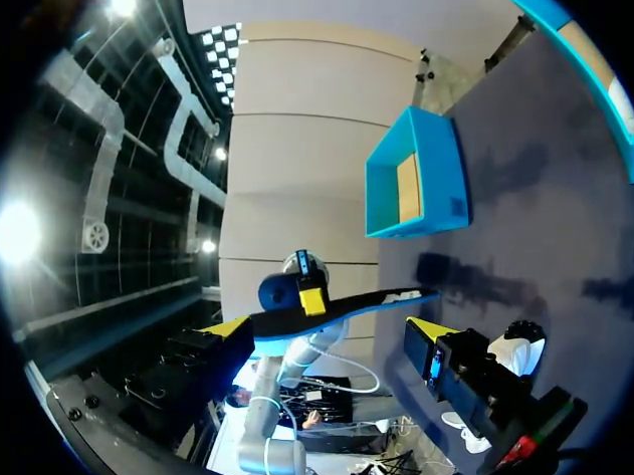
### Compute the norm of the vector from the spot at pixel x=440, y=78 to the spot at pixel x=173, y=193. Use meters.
5.275 m

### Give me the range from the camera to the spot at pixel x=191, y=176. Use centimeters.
438.6 cm

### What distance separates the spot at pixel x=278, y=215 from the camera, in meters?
1.959 m

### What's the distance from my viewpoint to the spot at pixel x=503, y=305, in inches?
10.7 in

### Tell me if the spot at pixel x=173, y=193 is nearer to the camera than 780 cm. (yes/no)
yes

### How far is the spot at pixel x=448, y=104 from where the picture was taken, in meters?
1.297 m

